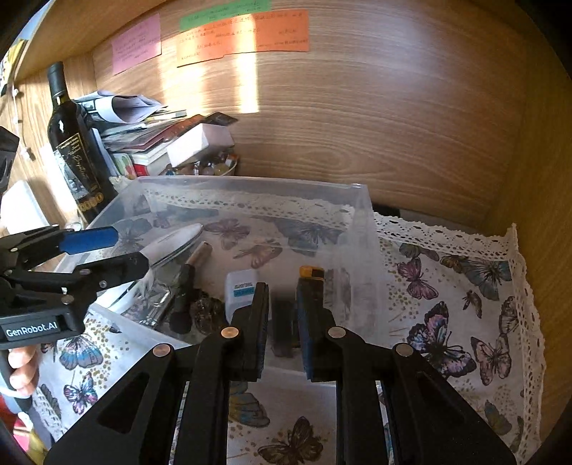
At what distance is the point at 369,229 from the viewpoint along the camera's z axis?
0.143m

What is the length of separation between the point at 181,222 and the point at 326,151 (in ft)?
0.716

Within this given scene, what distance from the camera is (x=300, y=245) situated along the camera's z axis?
0.767 feet

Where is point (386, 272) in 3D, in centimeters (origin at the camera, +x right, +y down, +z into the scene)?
(10.6, 3.6, 20.2)

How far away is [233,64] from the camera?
229mm

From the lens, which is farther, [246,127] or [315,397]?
[246,127]

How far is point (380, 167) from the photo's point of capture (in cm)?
27.4

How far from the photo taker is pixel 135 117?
0.248m

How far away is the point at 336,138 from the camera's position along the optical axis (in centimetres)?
26.8

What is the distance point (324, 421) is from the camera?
0.363 feet

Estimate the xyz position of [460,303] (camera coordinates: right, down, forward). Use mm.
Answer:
(185, 68, 163)

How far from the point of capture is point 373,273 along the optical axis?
0.121 m

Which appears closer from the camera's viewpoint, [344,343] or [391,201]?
[344,343]

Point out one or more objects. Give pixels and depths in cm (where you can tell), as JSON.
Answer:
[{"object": "blue label", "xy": [241, 286], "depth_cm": 15.1}, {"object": "dark wine bottle", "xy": [71, 143]}, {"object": "orange cap", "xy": [310, 273], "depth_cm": 19.2}]

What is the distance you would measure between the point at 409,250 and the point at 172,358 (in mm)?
244

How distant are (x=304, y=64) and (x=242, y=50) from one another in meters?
0.087

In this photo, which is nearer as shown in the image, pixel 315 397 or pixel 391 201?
pixel 315 397

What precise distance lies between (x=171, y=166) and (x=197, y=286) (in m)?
0.191
